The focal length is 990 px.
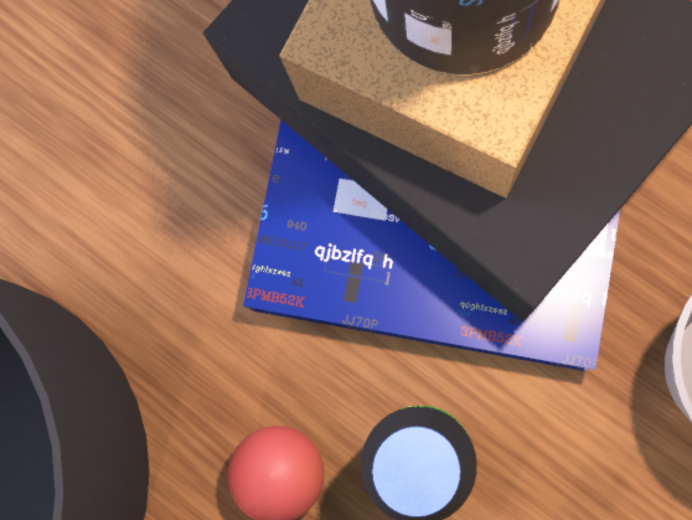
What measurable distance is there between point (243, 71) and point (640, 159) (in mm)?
165

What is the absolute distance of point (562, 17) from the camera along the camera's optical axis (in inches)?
13.31

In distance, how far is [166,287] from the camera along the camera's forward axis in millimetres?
480

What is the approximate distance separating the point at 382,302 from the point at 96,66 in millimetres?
192

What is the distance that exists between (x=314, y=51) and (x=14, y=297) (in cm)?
16.5

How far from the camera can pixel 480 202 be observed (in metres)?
0.38

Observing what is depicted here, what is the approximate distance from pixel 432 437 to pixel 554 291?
0.12 metres

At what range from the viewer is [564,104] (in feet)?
1.27

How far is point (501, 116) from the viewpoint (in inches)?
13.19

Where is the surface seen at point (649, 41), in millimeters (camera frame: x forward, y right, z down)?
(387, 120, -87)

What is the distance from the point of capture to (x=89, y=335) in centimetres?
46.5

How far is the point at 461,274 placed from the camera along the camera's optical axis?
0.44 metres

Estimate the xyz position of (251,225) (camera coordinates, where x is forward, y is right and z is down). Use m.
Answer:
(0.481, -0.046, -0.017)

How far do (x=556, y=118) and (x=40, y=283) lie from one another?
0.26 metres

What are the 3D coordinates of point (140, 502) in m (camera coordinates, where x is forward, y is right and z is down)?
(0.455, -0.094, 0.111)

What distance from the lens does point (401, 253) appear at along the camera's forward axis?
0.45m

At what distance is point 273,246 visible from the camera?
17.75 inches
